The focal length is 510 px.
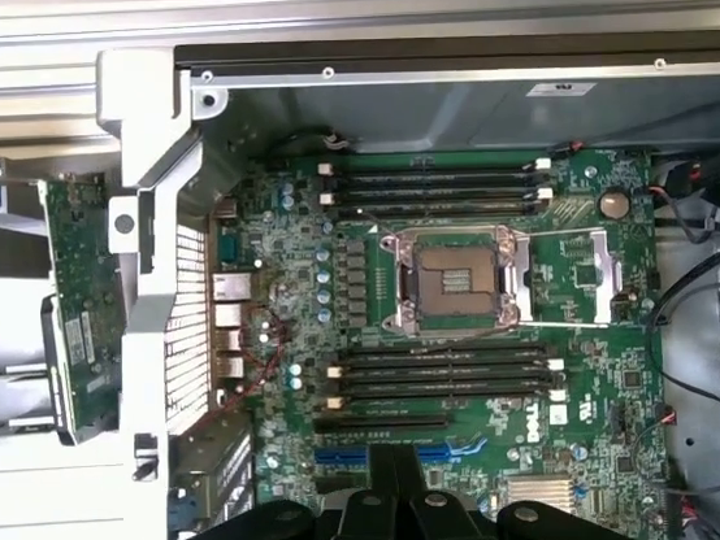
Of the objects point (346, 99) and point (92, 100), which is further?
point (92, 100)

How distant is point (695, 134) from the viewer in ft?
1.03

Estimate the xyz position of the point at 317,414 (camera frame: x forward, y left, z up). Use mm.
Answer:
(354, 29, -100)

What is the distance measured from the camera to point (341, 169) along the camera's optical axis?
0.36 metres

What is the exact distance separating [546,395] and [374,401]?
0.12 m

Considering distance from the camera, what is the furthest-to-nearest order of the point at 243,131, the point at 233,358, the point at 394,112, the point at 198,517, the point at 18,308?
the point at 18,308 → the point at 233,358 → the point at 243,131 → the point at 394,112 → the point at 198,517

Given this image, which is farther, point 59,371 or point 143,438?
point 59,371

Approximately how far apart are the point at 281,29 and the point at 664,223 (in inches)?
12.44

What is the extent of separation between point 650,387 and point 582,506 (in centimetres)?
9.5

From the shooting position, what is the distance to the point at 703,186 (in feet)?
1.17

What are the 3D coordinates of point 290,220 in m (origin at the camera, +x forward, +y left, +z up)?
(0.359, 0.049, 0.035)

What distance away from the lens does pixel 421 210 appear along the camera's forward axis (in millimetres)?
359

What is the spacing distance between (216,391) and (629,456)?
0.935 feet

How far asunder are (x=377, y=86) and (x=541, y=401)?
0.25 m

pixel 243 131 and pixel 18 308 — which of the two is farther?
pixel 18 308

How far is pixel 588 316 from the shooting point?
1.177 feet

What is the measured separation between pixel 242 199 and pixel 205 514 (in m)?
0.20

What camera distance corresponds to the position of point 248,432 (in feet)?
1.11

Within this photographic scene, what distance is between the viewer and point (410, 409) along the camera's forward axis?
355 mm

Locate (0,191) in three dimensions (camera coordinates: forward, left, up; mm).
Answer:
(334, 240, 53)

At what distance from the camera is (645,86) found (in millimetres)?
238

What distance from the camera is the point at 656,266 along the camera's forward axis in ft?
1.19

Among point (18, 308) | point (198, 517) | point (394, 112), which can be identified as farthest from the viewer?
point (18, 308)
